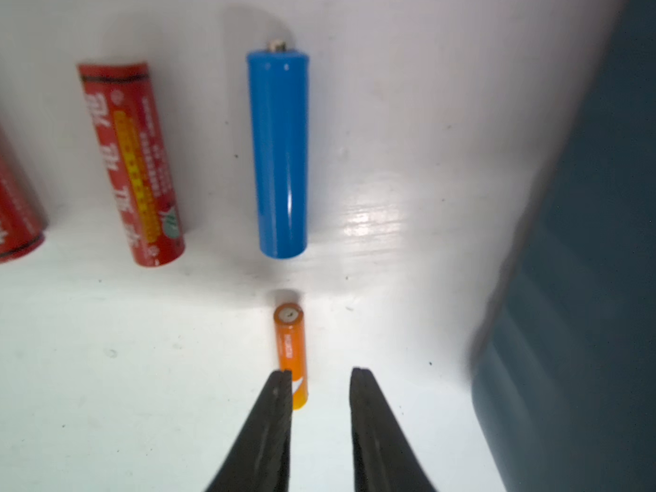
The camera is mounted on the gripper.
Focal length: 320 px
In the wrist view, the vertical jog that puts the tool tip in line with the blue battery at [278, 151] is 6.6 centimeters up.
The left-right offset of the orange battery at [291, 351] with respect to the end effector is 1.2 centimeters left.
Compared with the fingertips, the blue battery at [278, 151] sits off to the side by 1.1 centimeters left.
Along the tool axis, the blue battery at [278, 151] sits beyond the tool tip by 0.8 centimeters.
